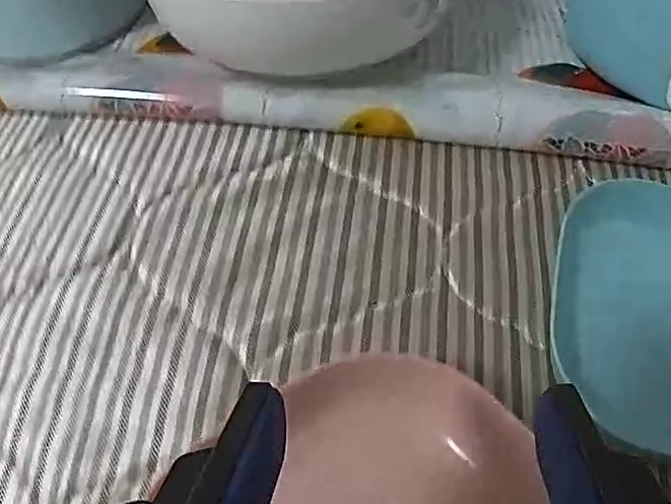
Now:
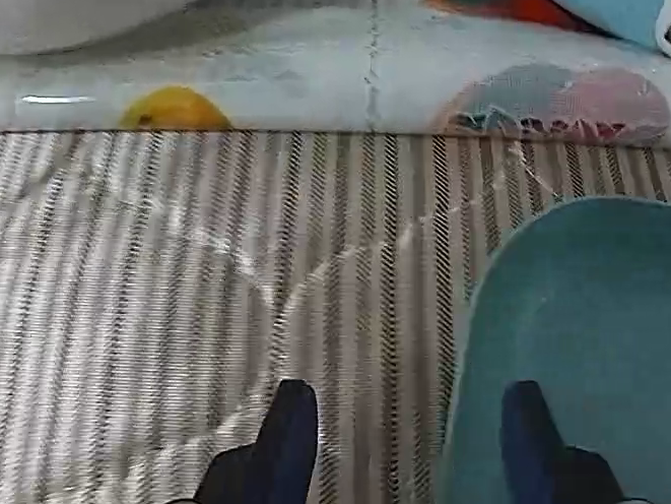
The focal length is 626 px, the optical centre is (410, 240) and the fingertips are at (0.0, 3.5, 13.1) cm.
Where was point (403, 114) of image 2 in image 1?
[517, 135]
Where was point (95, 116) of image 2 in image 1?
[323, 120]
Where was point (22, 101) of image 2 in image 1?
[270, 104]
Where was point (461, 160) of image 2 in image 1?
[547, 166]
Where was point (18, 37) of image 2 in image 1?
[270, 63]
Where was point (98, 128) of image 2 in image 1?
[320, 129]
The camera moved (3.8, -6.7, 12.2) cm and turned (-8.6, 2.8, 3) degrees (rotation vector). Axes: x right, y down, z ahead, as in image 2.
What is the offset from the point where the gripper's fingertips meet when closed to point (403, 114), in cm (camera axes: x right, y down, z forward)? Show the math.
In image 1: (517, 135)
Lens distortion: small
Corrected for the turn = (517, 135) rotated by (8.6, -2.8, -3) degrees = (481, 31)
Shift in y = 31 - 114 = -83 px
Pixels from centre = 31 - 240 = -209 px
Depth = (focal length × move down - pixels from centre × move ahead) / shift = (626 × (-6.7) - (-209) × 12.2) / (-83) = (-4194.2 - (-2549.8)) / (-83) = -1644.4 / (-83) = 19.8 cm
Right of the camera = (x - centre x) × depth / focal length = (403 - 410) × 19.8 / 626 = -0.2 cm
Down from the camera = (y - centre y) × depth / focal length = (114 - 240) × 19.8 / 626 = -4.0 cm
Offset = (right, down, depth) - fingertips = (-0.2, -4.0, 19.8) - (0.0, 3.5, 13.1) = (-0.2, -7.5, 6.7) cm
Is that point where the fingertips would close? no
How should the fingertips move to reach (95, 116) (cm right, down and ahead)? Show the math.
In image 1: (323, 120)
Lens distortion: too large to triangulate
Depth by eye ≈ 18.4 cm
Right of the camera ≈ -10.3 cm
Down from the camera ≈ -4.1 cm
Offset = (right, down, depth) - fingertips = (-10.3, -4.1, 18.4) - (0.0, 3.5, 13.1) = (-10.3, -7.6, 5.3) cm
Is that point where the fingertips would close? no
